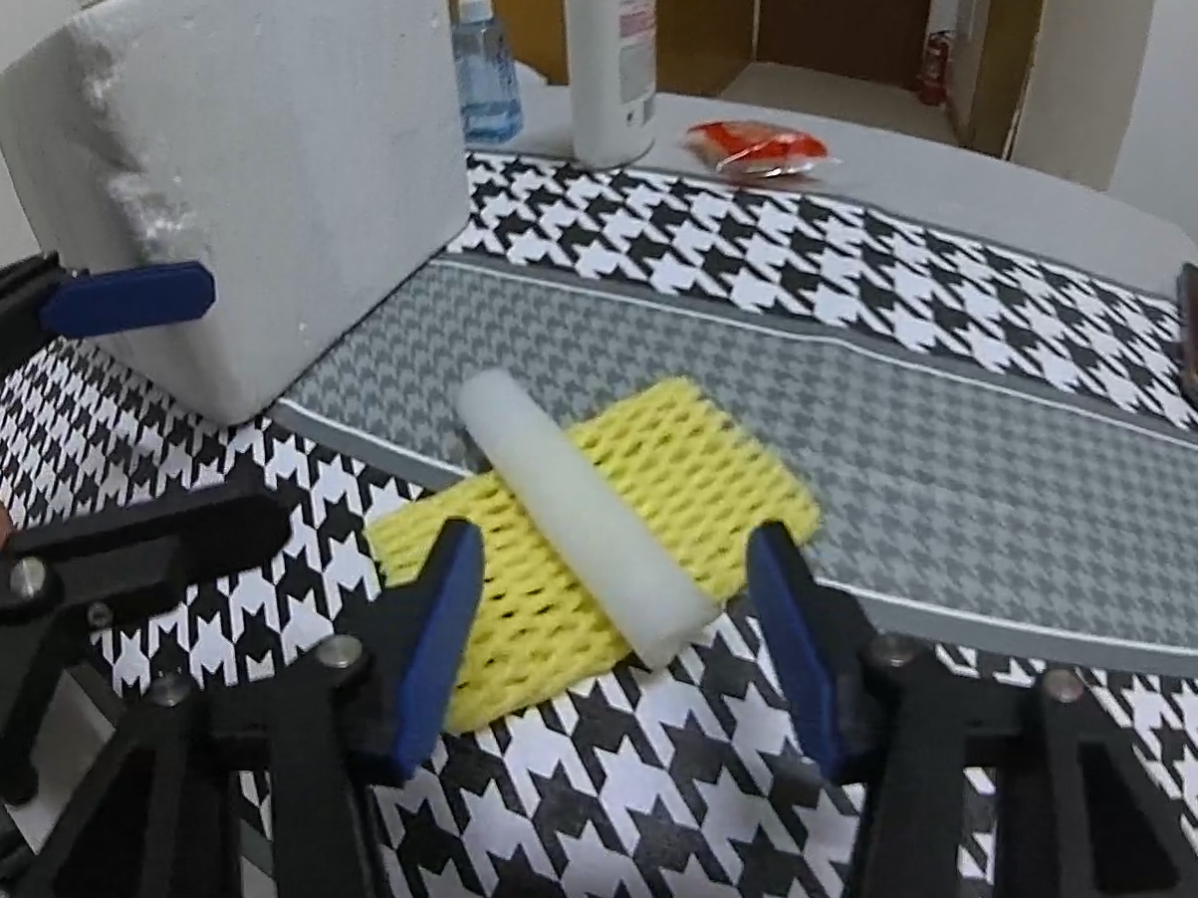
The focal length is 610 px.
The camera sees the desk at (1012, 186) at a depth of 35.3 cm.
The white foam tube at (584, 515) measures 2.2 cm across.
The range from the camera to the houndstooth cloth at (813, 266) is 27.2 cm.
